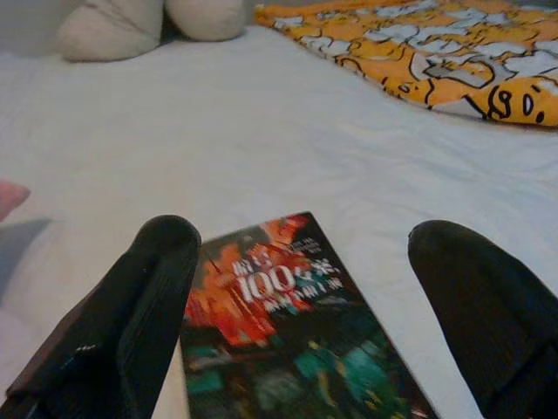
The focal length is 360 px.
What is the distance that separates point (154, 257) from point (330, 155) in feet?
1.335

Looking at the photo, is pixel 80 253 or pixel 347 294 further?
pixel 80 253

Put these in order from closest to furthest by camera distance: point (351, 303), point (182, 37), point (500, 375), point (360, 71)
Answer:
1. point (500, 375)
2. point (351, 303)
3. point (360, 71)
4. point (182, 37)

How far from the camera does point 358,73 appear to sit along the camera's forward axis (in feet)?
2.225

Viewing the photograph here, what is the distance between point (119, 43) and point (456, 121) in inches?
30.08

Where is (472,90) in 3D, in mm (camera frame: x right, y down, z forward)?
(281, -178, 520)

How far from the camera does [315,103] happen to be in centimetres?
59.4

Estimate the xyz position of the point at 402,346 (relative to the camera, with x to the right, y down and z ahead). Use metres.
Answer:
(0.087, 0.098, 0.256)

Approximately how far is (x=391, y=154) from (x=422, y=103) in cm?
15.8

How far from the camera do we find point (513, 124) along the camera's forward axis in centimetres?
49.7

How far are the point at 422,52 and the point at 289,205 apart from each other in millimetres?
564

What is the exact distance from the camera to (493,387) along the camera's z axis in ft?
0.225

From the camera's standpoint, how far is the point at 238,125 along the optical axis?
54.6 centimetres

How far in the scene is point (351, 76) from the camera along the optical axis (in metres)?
0.679

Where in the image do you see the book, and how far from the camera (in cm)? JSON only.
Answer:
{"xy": [288, 349], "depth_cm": 24.9}

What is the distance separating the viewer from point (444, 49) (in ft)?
2.430

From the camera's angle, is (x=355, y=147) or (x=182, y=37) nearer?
(x=355, y=147)

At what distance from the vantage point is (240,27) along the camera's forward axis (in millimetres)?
925
